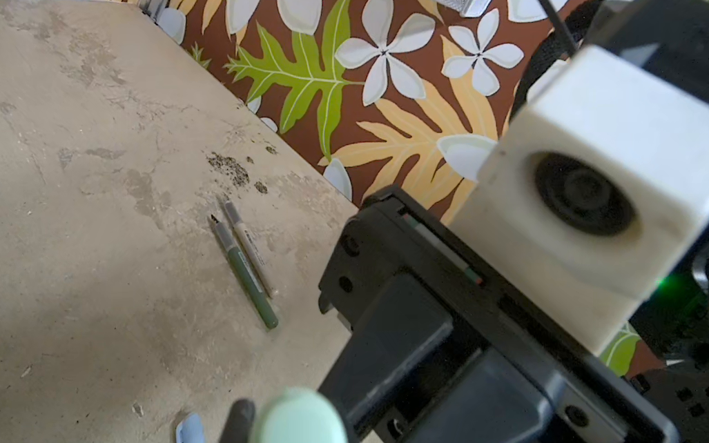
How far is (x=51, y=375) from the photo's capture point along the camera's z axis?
0.882 ft

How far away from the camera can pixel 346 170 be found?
74.2 centimetres

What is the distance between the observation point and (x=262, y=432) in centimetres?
6.2

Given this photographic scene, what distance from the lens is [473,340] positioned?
0.451 feet

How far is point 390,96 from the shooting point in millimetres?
681

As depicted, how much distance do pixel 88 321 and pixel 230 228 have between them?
178mm

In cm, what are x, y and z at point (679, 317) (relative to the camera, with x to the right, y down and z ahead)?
(13.1, 3.5, 22.0)

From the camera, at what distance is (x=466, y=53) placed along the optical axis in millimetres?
631

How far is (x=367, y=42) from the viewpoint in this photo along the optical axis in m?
0.67

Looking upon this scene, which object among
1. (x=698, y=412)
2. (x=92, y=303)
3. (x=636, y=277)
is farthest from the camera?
(x=698, y=412)

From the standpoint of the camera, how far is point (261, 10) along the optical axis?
701 mm

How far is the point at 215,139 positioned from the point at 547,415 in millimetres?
507

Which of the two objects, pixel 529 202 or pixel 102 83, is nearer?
pixel 529 202

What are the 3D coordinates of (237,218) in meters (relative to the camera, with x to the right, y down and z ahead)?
(-0.124, -0.004, 0.474)

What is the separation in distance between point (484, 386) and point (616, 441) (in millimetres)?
38

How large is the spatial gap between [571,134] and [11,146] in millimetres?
425

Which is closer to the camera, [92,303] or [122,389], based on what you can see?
[122,389]

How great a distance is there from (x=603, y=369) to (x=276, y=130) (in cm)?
67.5

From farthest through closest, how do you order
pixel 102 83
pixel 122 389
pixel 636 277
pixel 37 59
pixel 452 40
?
pixel 452 40, pixel 102 83, pixel 37 59, pixel 122 389, pixel 636 277

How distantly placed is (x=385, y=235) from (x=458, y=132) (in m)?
0.55

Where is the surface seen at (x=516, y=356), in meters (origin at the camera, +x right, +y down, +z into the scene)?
(0.041, 0.032, 0.133)

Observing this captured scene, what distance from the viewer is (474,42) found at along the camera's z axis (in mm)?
624

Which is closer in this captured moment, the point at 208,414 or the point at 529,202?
the point at 529,202
